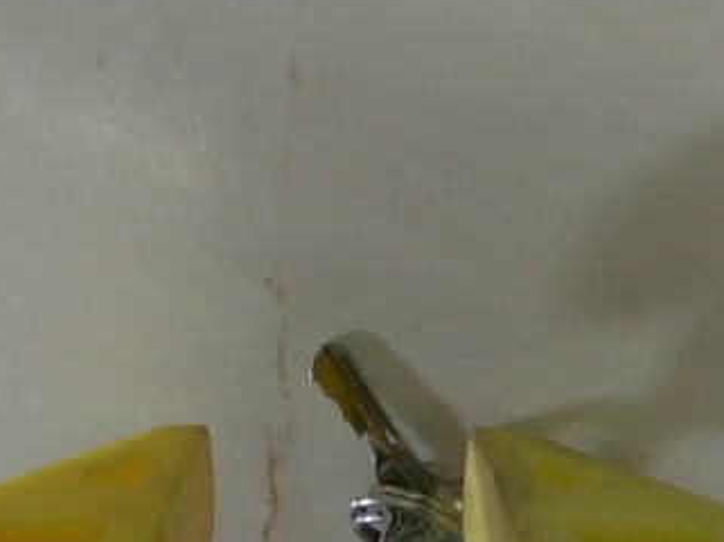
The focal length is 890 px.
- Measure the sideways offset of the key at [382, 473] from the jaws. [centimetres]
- 0.5 cm to the right
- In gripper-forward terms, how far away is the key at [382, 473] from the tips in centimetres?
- 0.6 cm
